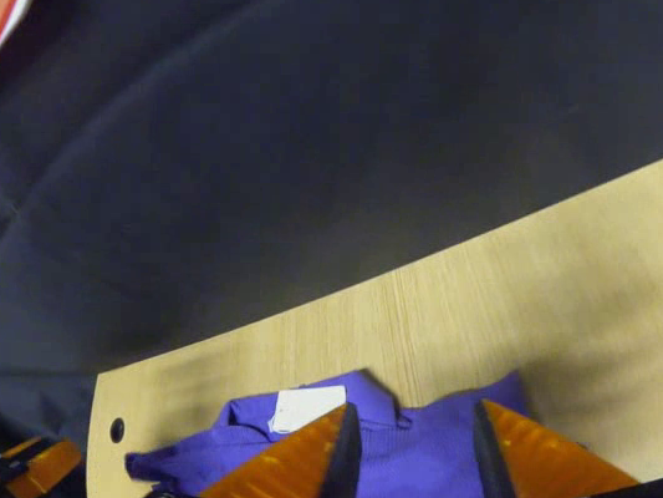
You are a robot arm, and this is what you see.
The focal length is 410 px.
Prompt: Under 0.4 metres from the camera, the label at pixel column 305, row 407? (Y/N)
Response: Y

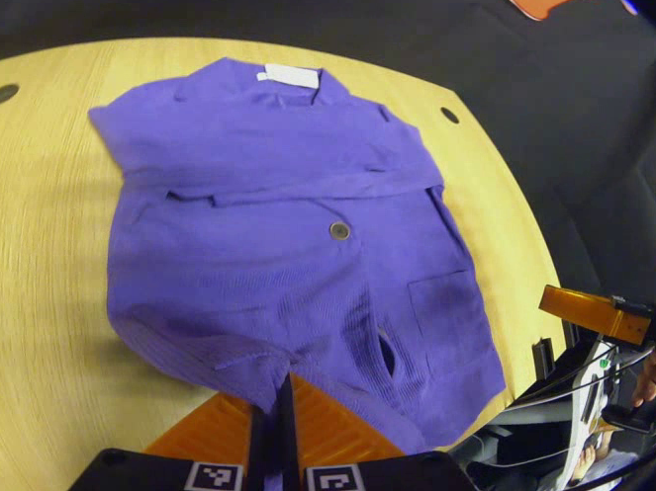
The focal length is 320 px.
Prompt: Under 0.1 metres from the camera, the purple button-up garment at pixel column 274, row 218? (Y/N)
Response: N

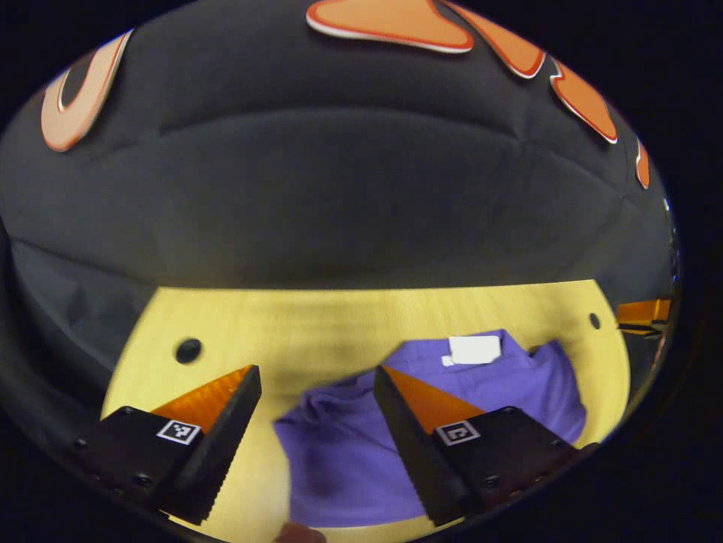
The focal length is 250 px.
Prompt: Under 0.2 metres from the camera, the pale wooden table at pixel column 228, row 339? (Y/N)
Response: N

